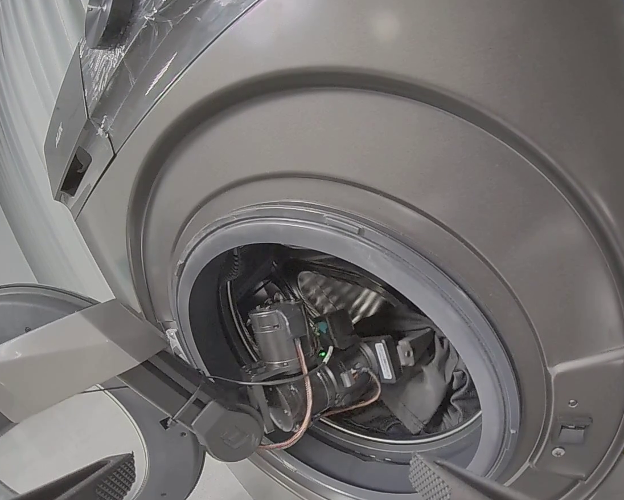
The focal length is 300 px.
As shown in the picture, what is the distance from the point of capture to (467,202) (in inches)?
4.82

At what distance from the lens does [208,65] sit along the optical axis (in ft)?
0.474

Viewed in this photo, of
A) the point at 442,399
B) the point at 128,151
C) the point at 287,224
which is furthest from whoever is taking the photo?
the point at 442,399

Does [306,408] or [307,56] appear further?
[306,408]

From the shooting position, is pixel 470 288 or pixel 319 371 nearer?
pixel 470 288

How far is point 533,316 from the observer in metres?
0.123

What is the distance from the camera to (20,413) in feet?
0.446

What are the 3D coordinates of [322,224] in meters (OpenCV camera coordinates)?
(0.006, -0.014, 0.162)

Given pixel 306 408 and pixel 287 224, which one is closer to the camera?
pixel 287 224

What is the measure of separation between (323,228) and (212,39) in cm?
11.6

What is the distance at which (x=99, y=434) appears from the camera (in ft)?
0.877

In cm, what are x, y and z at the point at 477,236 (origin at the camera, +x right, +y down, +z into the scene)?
(7.3, -0.8, 12.6)

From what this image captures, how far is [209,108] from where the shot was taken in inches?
6.31

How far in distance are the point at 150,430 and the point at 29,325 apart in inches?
8.02

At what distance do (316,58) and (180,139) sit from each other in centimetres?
10.7

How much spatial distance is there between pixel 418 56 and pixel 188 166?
15.4 centimetres

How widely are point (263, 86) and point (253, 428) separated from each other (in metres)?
0.257

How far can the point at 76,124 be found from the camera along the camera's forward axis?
220 millimetres

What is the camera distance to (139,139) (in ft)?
0.640

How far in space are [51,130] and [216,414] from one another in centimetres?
38.0

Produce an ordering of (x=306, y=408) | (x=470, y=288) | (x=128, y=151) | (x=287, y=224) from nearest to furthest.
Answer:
(x=470, y=288)
(x=287, y=224)
(x=128, y=151)
(x=306, y=408)

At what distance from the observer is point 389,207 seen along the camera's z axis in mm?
143

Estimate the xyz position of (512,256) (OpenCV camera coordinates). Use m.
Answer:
(0.088, 0.000, 0.120)
